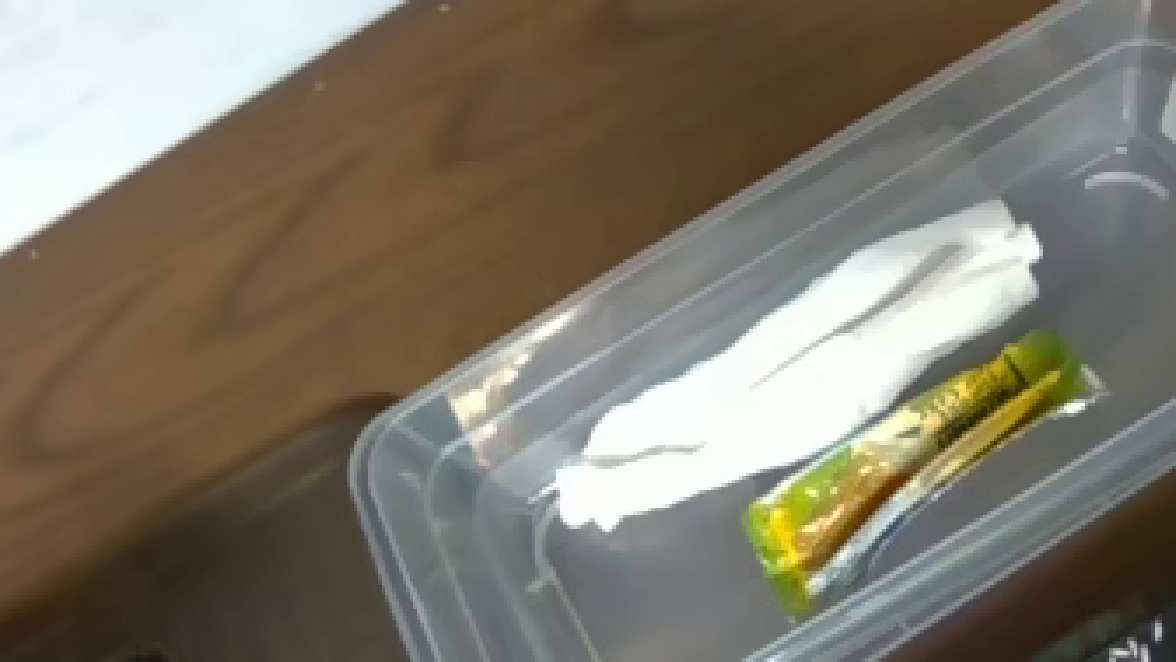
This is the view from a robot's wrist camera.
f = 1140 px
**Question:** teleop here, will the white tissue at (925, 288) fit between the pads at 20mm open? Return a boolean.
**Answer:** False

